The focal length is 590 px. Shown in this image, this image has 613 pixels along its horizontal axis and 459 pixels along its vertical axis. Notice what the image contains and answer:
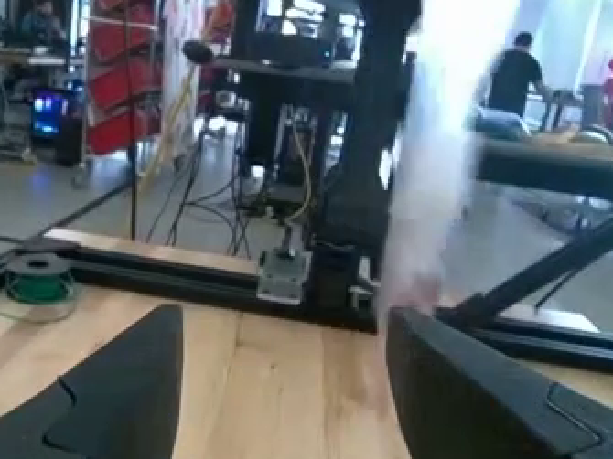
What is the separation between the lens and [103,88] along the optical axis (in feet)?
12.432

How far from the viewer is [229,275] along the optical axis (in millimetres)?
725

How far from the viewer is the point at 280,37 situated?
1.084 meters

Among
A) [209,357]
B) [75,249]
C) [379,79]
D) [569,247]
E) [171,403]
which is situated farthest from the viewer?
[75,249]

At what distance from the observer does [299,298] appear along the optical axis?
27.08 inches

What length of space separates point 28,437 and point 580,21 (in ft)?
16.168

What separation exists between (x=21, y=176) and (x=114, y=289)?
151.66 inches

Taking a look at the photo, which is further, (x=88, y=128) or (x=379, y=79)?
(x=88, y=128)

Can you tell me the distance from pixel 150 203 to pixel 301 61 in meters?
2.630

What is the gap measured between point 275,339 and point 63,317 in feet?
0.728

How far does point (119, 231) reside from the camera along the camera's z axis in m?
3.220

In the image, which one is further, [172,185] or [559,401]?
[172,185]

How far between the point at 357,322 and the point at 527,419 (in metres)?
0.619

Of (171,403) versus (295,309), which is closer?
(171,403)

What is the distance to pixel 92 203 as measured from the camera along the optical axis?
361.8cm

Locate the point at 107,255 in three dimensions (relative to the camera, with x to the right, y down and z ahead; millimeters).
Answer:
(-253, 33, 726)

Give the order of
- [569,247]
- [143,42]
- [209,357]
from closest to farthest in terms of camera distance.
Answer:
1. [209,357]
2. [569,247]
3. [143,42]

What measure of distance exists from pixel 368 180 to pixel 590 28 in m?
4.404

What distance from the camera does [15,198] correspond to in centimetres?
355.4

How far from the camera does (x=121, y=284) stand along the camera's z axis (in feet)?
2.219

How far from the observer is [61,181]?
4.056 metres

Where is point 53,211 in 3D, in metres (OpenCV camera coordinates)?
(-1.518, -0.110, 3.402)

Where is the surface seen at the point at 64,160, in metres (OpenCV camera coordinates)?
(-1.849, -0.532, 4.344)
